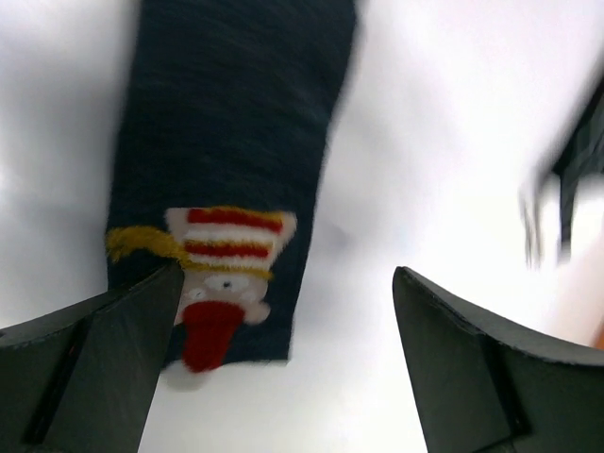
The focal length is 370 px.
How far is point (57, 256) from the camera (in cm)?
13.2
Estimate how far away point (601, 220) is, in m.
0.31
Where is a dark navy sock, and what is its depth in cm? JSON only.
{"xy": [236, 84], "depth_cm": 13.2}
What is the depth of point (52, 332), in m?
0.08
